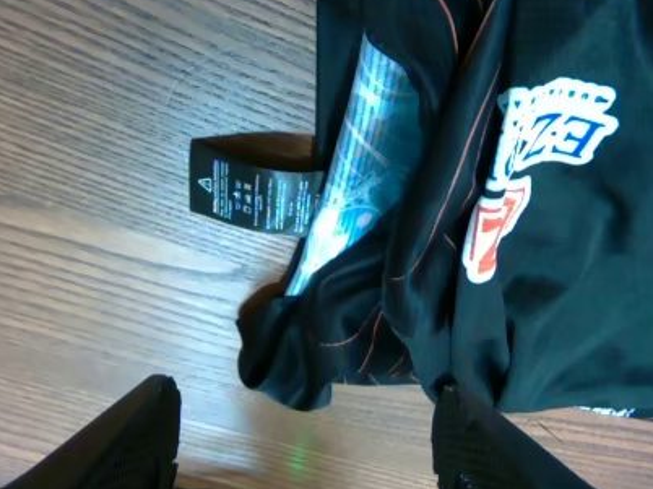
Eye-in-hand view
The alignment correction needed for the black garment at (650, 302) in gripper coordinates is 4.6 inches to the right and 1.3 inches down.
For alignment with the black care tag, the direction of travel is left.
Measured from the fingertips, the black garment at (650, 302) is 5.7 inches away.
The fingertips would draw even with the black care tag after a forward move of 3.6 inches.
